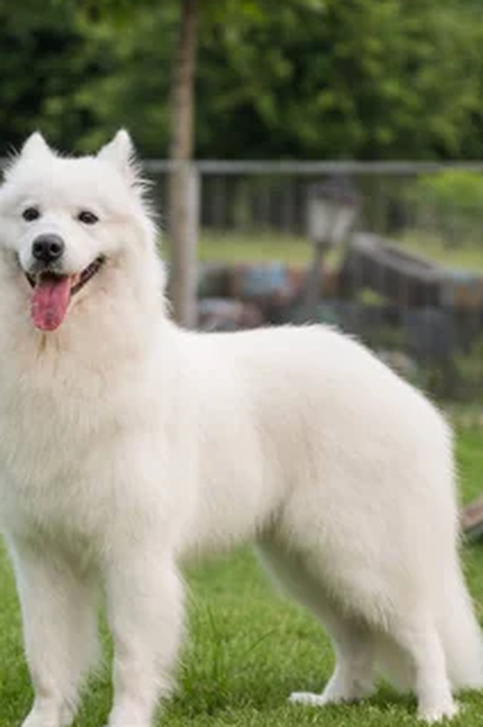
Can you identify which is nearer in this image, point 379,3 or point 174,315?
point 174,315

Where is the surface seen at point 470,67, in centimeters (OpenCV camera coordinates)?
(458, -594, 3325)

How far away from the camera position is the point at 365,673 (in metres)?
5.34

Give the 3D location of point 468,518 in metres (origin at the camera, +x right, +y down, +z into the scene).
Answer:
(1.07, 0.73, 7.84)

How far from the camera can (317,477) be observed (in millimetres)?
5057

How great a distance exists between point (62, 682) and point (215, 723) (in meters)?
0.47

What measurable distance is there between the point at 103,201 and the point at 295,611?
9.04 ft

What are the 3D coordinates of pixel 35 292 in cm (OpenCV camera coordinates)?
(-57, -20, 453)

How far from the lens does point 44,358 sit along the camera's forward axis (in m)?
4.63

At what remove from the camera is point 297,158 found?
100ft

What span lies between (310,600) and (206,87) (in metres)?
25.6

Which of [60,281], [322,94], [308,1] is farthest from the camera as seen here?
[322,94]

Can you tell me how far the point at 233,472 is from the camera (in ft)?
16.3

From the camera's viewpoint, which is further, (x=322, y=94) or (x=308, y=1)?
(x=322, y=94)

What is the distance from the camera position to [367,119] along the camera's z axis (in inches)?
1194

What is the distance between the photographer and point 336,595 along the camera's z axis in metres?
5.13

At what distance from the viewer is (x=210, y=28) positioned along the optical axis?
1354cm

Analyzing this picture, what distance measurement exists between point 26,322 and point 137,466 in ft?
1.72

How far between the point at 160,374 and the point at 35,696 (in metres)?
1.05

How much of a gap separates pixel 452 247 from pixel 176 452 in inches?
316

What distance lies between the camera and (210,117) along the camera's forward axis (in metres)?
30.1

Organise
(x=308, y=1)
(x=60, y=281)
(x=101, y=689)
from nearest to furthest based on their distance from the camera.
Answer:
(x=60, y=281)
(x=101, y=689)
(x=308, y=1)
